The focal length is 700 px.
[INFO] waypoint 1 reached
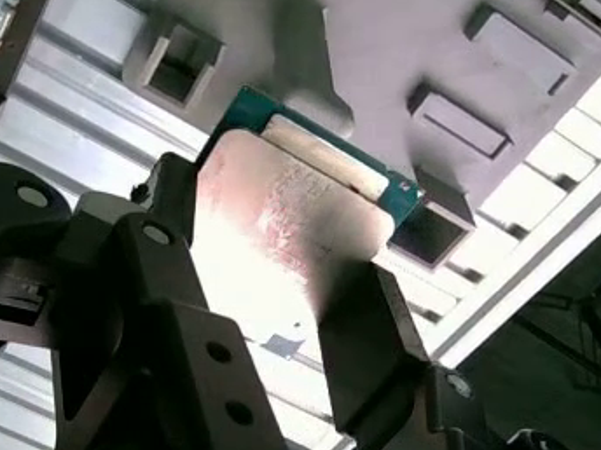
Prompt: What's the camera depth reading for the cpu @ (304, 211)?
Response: About 14.6 centimeters

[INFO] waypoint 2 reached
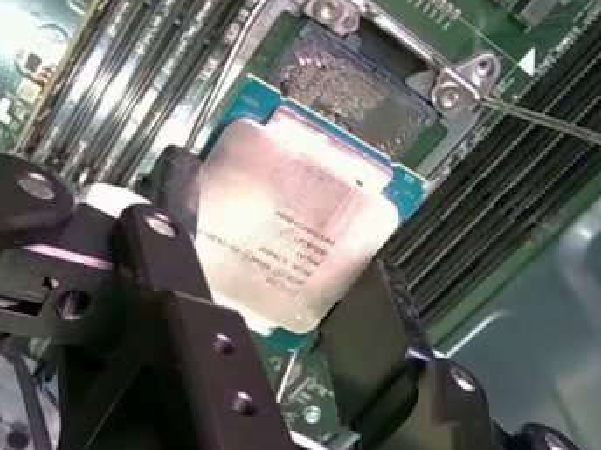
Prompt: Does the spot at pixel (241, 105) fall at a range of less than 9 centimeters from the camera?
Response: Nope

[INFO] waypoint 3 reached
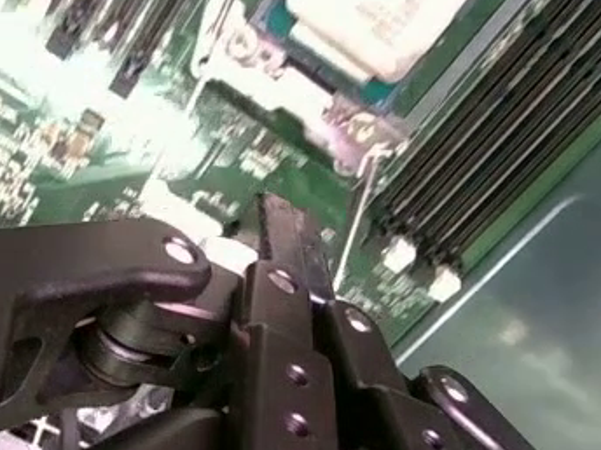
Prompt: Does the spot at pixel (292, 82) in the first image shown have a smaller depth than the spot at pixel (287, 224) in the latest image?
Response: Nope

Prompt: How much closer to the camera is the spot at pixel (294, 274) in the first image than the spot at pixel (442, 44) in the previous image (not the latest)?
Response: 6.7 centimeters

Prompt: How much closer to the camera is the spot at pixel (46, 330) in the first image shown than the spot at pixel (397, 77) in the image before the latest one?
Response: 11.7 centimeters

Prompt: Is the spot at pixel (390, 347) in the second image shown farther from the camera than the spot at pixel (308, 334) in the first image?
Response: Nope

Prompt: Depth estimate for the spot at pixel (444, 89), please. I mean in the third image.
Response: About 22.6 centimeters

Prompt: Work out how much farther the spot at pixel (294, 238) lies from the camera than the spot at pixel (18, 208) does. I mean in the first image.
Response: About 4.9 centimeters

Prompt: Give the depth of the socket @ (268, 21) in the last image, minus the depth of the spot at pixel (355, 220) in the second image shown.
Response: 6.1 centimeters

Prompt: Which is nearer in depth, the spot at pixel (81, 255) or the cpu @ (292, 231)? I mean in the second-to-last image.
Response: The spot at pixel (81, 255)

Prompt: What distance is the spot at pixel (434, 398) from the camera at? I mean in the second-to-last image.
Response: About 11.5 centimeters

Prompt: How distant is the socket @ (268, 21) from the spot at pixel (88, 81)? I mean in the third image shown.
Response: About 5.9 centimeters

